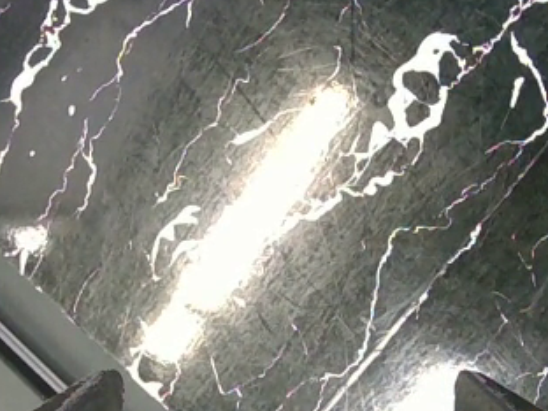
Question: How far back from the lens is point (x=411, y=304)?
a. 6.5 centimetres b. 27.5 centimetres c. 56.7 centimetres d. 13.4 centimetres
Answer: b. 27.5 centimetres

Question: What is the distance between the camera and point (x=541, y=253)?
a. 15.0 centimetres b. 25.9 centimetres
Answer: b. 25.9 centimetres

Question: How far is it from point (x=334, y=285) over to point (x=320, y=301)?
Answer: 0.9 centimetres.

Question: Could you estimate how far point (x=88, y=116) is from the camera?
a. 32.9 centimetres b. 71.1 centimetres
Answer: a. 32.9 centimetres

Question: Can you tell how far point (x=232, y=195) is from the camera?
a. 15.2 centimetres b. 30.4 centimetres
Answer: b. 30.4 centimetres

